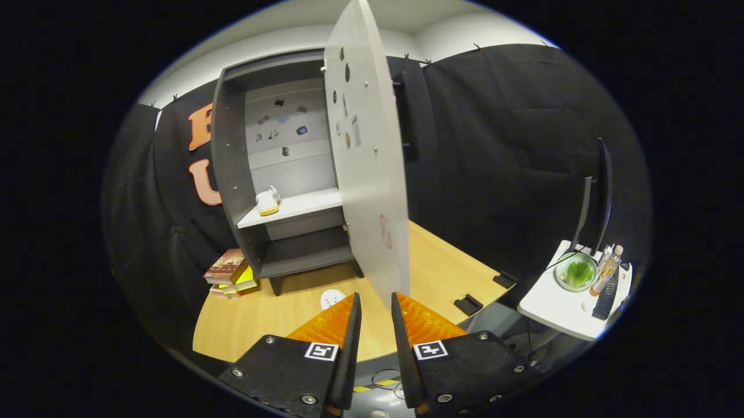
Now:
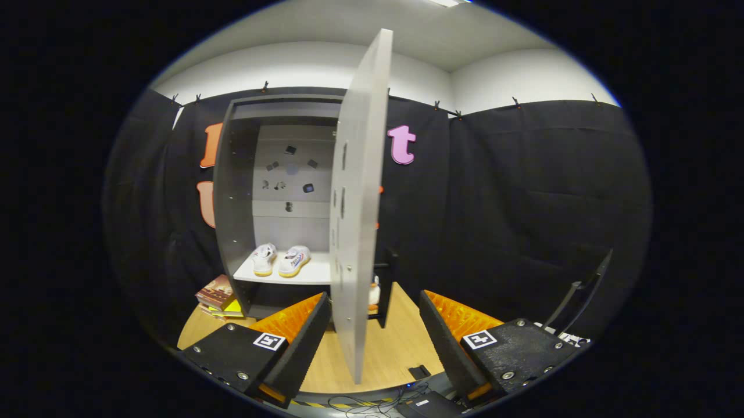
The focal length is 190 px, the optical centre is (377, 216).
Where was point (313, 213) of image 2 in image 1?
[310, 152]
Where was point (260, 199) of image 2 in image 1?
[256, 152]
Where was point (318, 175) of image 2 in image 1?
[310, 118]
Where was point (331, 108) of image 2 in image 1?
[315, 55]
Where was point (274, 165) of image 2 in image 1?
[264, 119]
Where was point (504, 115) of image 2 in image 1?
[469, 57]
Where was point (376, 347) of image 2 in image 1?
[409, 279]
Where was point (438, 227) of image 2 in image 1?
[434, 162]
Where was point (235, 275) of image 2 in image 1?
[239, 223]
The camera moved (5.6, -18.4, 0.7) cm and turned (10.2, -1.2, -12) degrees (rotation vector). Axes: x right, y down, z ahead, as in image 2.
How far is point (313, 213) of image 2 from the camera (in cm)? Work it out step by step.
Match in image 1: (310, 152)
Lens distortion: too large to triangulate
Depth ≈ 69.7 cm
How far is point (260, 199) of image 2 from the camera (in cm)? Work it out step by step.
Match in image 1: (256, 152)
Lens distortion: too large to triangulate
Depth ≈ 62.4 cm
